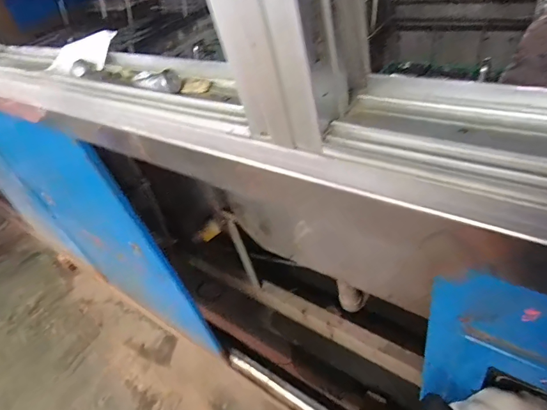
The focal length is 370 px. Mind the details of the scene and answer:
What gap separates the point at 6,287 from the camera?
2.080 m

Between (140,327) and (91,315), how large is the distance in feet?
0.973

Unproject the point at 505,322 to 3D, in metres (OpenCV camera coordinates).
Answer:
(0.189, 0.096, 0.298)

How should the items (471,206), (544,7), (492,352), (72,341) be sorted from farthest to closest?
(72,341) > (544,7) > (492,352) > (471,206)

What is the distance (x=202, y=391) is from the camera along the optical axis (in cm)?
145.3

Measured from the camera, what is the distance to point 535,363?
30.1cm

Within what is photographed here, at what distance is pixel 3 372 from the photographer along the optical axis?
173.4cm

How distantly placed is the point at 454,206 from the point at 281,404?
104.7 cm

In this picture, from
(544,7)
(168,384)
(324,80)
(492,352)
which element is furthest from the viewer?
(168,384)

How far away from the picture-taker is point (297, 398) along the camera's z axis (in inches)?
42.43

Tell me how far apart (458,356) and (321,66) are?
30.4 cm

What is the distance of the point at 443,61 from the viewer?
1617 mm

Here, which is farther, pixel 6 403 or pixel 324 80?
pixel 6 403

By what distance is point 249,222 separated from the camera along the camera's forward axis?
3.879 ft

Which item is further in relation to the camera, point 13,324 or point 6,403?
point 13,324

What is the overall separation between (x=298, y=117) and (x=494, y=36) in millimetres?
1329

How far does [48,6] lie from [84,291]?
4.559 ft

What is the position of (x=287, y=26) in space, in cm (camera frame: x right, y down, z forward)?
(0.9, -11.9, 24.8)

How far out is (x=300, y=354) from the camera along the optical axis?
61.49 inches

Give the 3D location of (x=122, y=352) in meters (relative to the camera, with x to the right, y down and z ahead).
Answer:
(-0.657, 0.643, 1.636)

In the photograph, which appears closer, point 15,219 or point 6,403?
point 6,403

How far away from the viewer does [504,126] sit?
0.860 feet

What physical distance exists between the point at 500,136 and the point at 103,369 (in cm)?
177.1
